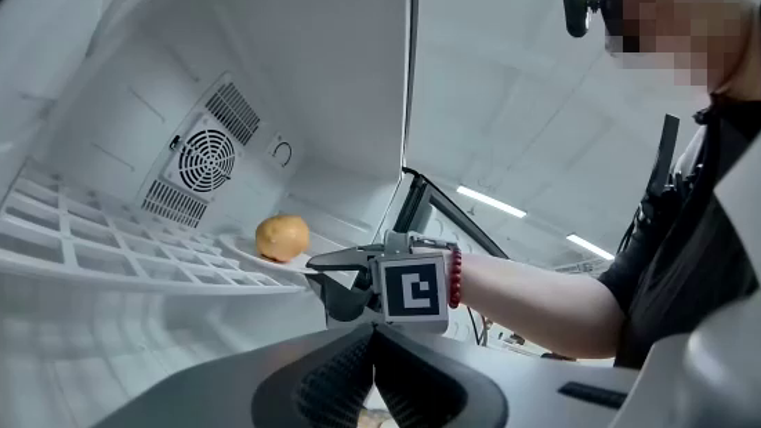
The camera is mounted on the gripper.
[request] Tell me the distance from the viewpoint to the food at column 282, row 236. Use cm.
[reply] It's 25.0 cm away.
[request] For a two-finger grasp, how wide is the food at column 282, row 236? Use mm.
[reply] I'd estimate 68 mm.
